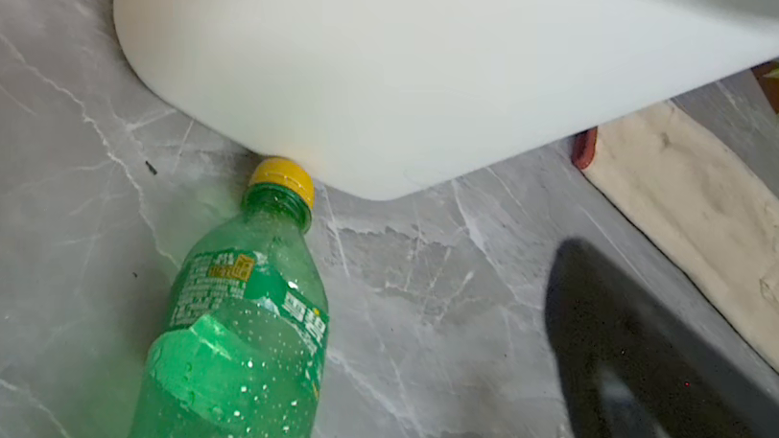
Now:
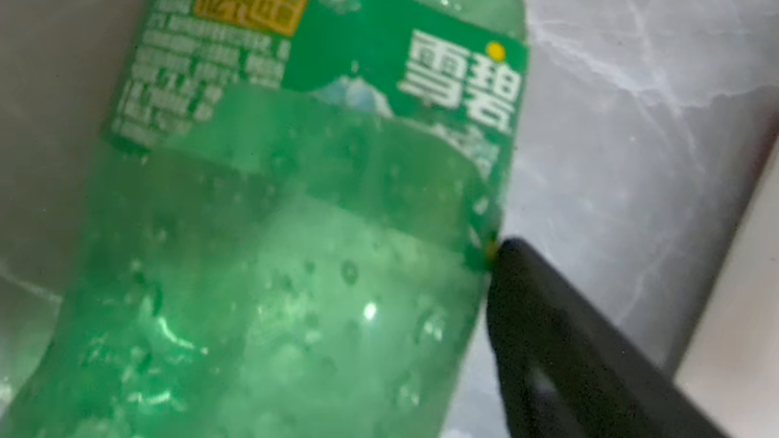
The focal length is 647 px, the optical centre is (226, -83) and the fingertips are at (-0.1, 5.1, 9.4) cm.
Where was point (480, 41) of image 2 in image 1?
[310, 305]
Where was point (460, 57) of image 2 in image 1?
[303, 307]
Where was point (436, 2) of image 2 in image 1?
[294, 287]
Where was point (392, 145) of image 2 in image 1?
[279, 324]
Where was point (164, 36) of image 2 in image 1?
[195, 286]
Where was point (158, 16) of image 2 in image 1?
[190, 280]
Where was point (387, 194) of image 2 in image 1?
[278, 342]
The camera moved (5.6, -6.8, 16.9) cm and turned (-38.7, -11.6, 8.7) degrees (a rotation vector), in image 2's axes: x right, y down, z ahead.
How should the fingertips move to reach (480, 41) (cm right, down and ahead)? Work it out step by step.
Same point in image 1: (310, 305)
Lens distortion: small, but non-square pixels can throw off triangulation
Depth ≈ 9.0 cm
Right of the camera = (x - centre x) × depth / focal length = (480 - 226) × 9.0 / 647 = 3.5 cm
Down from the camera = (y - centre y) × depth / focal length = (41 - (-83)) × 9.0 / 647 = 1.7 cm
From the fingertips = (right, down, depth) - fingertips = (3.5, 1.7, 9.0) - (-0.1, 5.1, 9.4) = (3.6, -3.4, -0.4) cm
Would the fingertips close on that exact spot? no
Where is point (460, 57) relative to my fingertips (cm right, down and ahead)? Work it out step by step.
Same point in image 1: (303, 307)
Lens distortion: small, but non-square pixels can throw off triangulation
Depth ≈ 8.8 cm
Right of the camera = (x - centre x) × depth / focal length = (460 - 226) × 8.8 / 647 = 3.2 cm
Down from the camera = (y - centre y) × depth / focal length = (57 - (-83)) × 8.8 / 647 = 1.9 cm
From the fingertips = (right, down, depth) - fingertips = (3.2, 1.9, 8.8) - (-0.1, 5.1, 9.4) = (3.3, -3.2, -0.6) cm
Would the fingertips close on that exact spot? no
